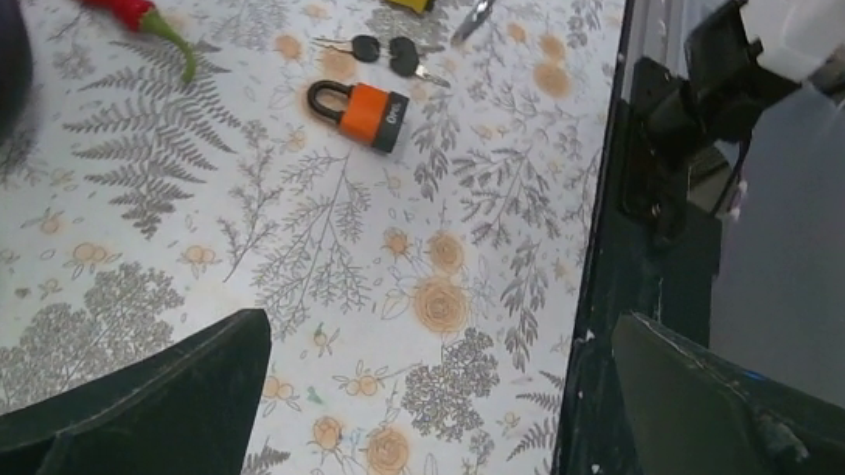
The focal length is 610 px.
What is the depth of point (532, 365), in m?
0.440
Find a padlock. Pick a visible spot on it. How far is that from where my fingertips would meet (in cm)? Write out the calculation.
Where the fingertips would meet: at (442, 326), depth ≈ 14.9 cm
Padlock: at (372, 118), depth ≈ 44.1 cm
Ahead = object depth - fingertip depth = 44.1 - 14.9 = 29.2 cm
Right of the fingertips ≈ -5.3 cm
Down from the fingertips ≈ -11.5 cm
Total distance = sqrt(ahead^2 + right^2 + down^2) = sqrt(29.2^2 + (-5.3)^2 + (-11.5)^2) = 31.8 cm
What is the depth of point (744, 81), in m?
0.465
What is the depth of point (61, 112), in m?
0.375
